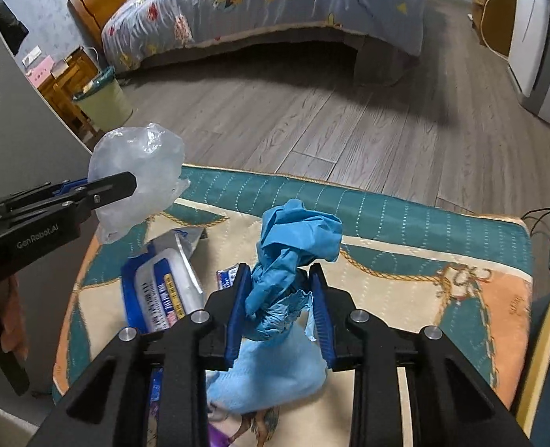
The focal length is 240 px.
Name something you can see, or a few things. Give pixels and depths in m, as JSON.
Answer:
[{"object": "pale green waste bin", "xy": [104, 99], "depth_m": 0.800}, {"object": "light blue face mask", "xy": [271, 373], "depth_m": 0.128}, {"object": "crumpled blue disposable glove", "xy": [295, 247], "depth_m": 0.103}, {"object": "small sachet", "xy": [226, 277], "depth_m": 0.196}]

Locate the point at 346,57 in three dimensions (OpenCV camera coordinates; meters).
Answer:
(0.272, -0.639, 0.746)

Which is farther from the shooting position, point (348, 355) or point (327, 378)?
point (327, 378)

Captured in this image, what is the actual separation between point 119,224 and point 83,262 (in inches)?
7.40

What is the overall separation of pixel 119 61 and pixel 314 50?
139.0cm

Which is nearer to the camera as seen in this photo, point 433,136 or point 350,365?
point 350,365

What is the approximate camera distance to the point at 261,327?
10.3 centimetres

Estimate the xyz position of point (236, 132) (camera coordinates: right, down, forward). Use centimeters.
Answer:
(-11.2, -26.3, 66.2)

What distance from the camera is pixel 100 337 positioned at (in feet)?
0.68

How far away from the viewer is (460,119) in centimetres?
49.8

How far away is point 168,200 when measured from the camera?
0.600ft

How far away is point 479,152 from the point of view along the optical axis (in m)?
0.44

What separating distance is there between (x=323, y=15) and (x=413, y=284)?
0.69 meters

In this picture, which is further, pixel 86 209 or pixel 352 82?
pixel 352 82

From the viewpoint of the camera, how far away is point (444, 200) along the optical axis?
0.42 m

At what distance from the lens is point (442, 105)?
535 mm

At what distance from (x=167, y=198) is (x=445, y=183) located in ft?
1.74

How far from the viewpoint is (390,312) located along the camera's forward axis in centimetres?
15.6
